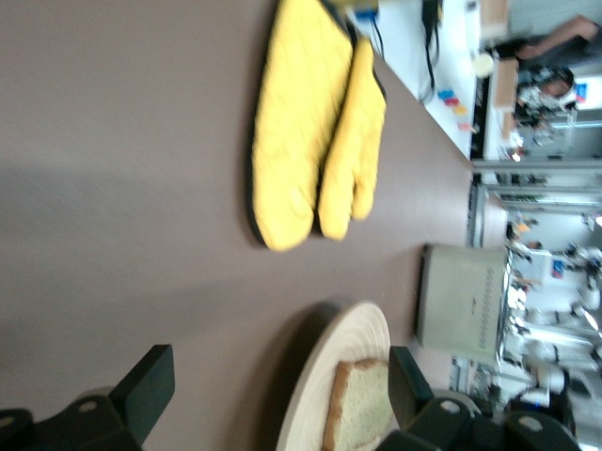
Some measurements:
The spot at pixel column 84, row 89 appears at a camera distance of 18.8 centimetres.
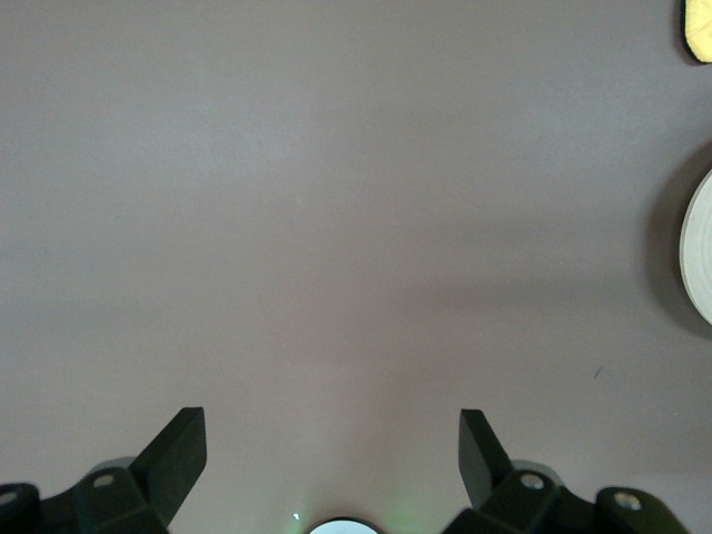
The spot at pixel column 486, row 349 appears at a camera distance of 62.5 centimetres.
